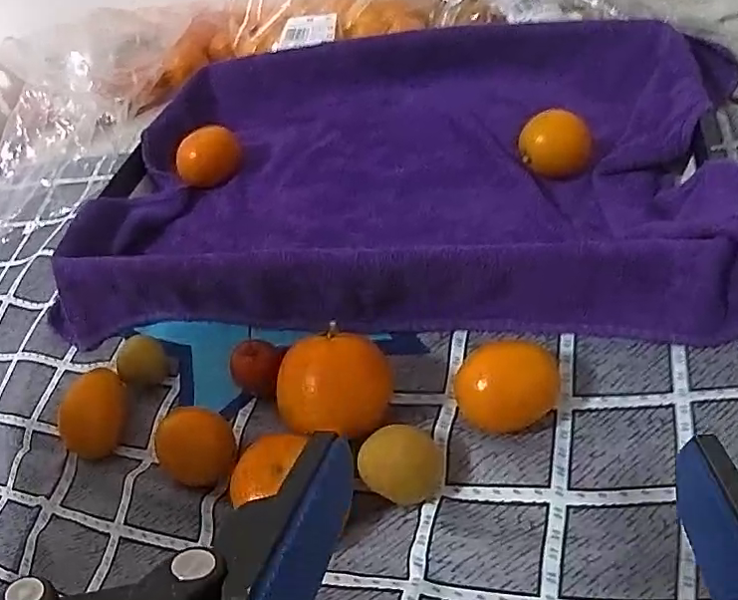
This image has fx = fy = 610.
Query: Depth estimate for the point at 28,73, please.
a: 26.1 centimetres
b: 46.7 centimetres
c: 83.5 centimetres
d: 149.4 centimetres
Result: b
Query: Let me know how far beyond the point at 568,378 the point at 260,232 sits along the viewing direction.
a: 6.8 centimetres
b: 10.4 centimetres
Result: b
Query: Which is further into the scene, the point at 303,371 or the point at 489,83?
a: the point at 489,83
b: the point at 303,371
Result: a
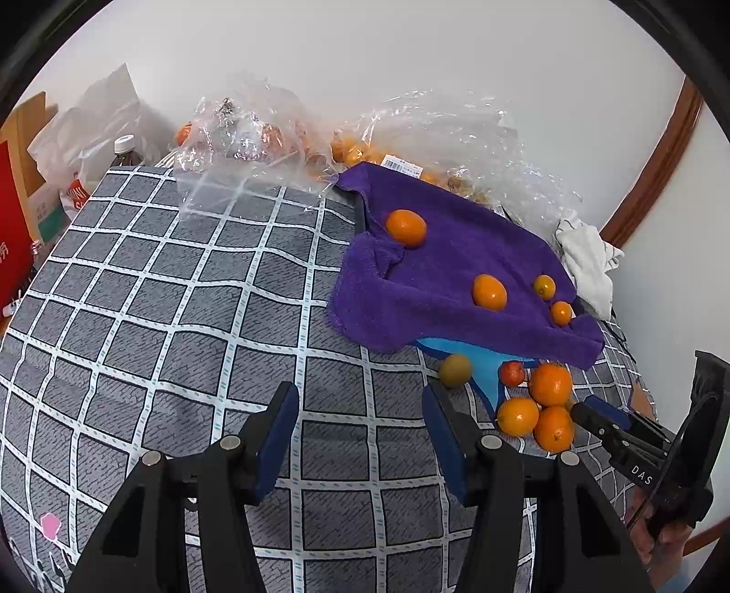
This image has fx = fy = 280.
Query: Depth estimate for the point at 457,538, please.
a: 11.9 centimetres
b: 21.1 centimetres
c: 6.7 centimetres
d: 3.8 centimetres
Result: a
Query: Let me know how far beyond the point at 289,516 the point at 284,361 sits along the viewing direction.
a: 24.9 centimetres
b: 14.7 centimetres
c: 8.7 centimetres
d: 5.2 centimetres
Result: d
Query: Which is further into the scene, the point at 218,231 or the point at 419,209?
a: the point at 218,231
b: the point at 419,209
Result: b
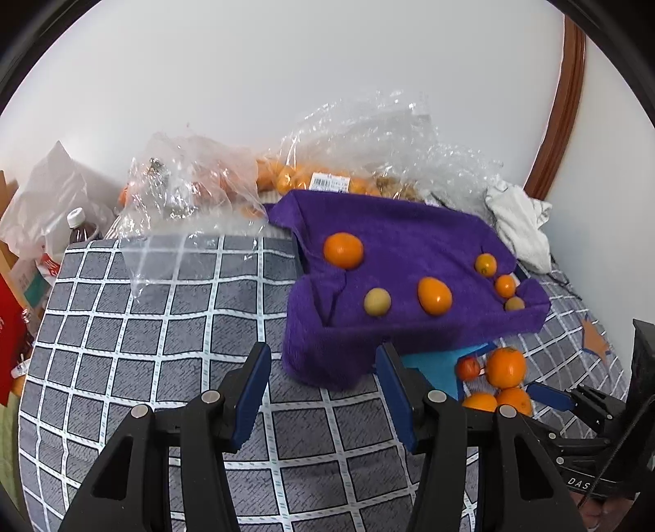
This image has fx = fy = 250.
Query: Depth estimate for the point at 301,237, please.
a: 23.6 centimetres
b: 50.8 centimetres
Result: a
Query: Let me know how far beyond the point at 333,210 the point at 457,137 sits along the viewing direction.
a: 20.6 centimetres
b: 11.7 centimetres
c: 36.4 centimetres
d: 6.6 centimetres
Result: b
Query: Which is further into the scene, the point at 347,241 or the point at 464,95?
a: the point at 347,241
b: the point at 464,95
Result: b
